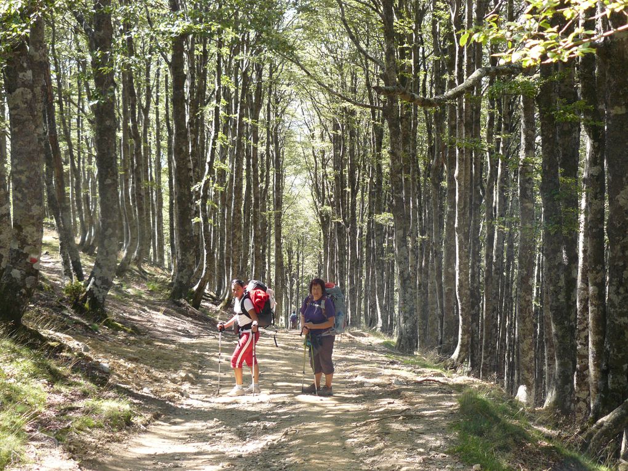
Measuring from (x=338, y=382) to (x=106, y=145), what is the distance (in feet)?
23.6

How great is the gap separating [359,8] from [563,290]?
11070 mm

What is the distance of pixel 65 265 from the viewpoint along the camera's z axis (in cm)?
1239

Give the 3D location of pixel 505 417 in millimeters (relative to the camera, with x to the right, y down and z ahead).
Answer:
(2602, 2473, 7141)

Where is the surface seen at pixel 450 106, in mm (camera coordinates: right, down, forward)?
(3951, -3729, 15180)

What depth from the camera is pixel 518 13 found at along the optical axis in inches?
591

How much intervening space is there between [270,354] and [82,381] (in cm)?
685

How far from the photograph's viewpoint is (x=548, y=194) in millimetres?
10758

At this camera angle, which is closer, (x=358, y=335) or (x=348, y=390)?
(x=348, y=390)

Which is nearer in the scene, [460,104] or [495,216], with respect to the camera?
[460,104]

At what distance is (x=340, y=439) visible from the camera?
647 centimetres

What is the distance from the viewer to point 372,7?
14.6 m

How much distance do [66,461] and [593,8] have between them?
32.5ft

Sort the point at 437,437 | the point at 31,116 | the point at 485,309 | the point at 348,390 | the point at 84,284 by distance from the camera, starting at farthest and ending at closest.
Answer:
the point at 485,309 → the point at 84,284 → the point at 348,390 → the point at 31,116 → the point at 437,437

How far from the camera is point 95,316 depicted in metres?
11.6

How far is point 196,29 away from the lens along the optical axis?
12023mm

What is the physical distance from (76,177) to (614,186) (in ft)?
75.9

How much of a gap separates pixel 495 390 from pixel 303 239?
42467mm

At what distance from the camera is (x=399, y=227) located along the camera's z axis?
51.1 ft

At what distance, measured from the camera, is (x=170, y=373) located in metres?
10.2

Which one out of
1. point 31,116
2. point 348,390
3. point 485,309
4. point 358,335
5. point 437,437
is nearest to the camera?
point 437,437

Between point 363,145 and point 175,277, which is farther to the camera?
point 363,145

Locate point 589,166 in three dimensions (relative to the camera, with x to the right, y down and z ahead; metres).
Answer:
(4.50, -1.13, 8.60)
